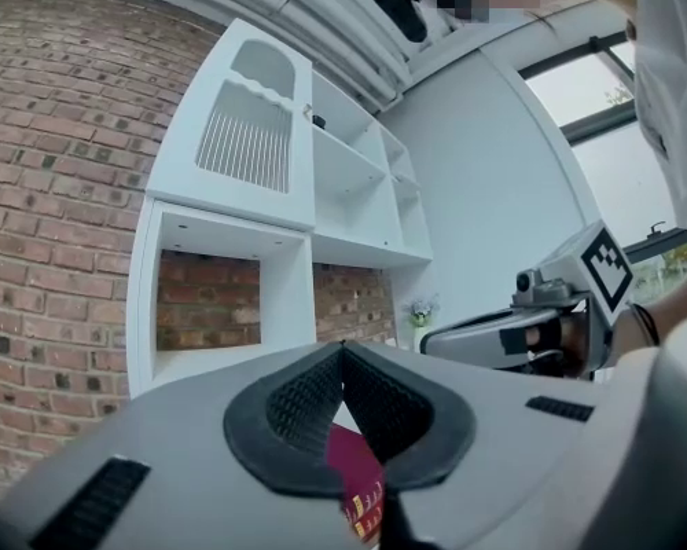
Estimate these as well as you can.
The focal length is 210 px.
The extra depth of pixel (344, 129) over pixel (522, 319) is 0.69 meters.
The extra depth of pixel (459, 300) over pixel (276, 164) is 0.65 meters.
The extra depth of pixel (390, 114) over pixel (223, 351) is 0.96 meters.
From where the picture was taken, pixel (245, 230) is about 0.33 meters away.
